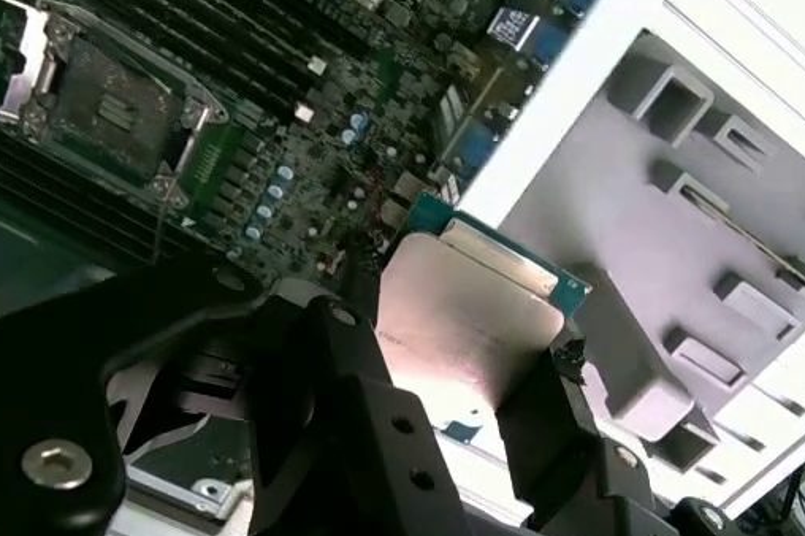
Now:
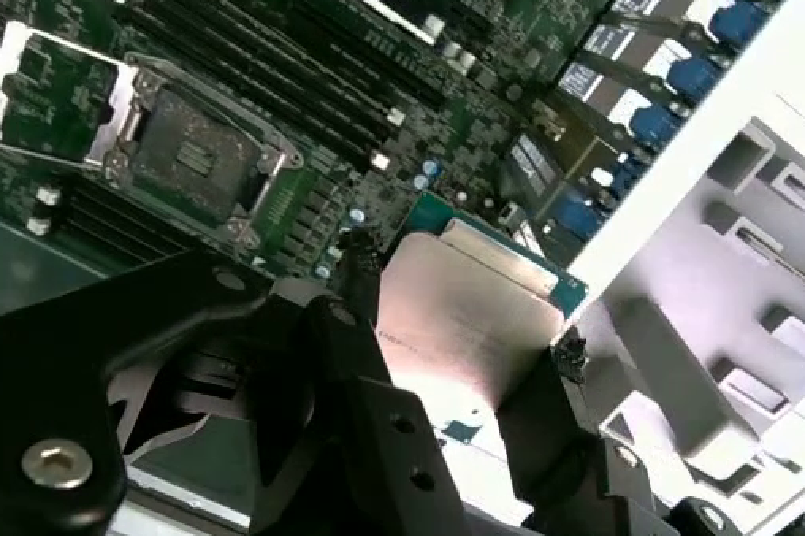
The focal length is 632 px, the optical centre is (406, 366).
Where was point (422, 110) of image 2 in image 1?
[347, 60]
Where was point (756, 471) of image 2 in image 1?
[711, 445]
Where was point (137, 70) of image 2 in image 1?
[47, 16]
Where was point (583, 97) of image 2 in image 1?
[516, 46]
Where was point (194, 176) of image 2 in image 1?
[116, 132]
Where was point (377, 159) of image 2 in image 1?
[301, 111]
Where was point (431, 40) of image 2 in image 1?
out of view
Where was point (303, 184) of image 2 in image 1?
[229, 140]
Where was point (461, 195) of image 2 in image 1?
[391, 151]
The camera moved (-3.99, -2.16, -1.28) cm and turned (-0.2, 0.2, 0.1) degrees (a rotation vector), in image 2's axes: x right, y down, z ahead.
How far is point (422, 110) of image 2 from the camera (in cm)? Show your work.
In image 1: (347, 60)
Lens distortion: small
Without the rotation = (347, 60) rotated by (0.2, -0.2, -0.1) degrees = (344, 57)
Shift in x = 344 - 422 = -78 px
Pixels from centre = 344 - 406 = -62 px
Depth = (focal length * move right - pixels from centre * move ahead) / shift = (632 * (-3.99) - (-62) * (-1.28)) / (-78) = (-2521.68 - 79.36) / (-78) = -2601.04 / (-78) = 33.3 cm
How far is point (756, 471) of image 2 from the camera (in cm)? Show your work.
In image 1: (711, 445)
Lens distortion: small
Without the rotation = (711, 445) rotated by (0.2, -0.2, -0.1) degrees = (708, 442)
Shift in x = 708 - 756 = -48 px
Pixels from centre = 708 - 406 = 302 px
Depth = (focal length * move right - pixels from centre * move ahead) / shift = (632 * (-3.99) - 302 * (-1.28)) / (-48) = (-2521.68 - (-386.56)) / (-48) = -2135.12 / (-48) = 44.5 cm
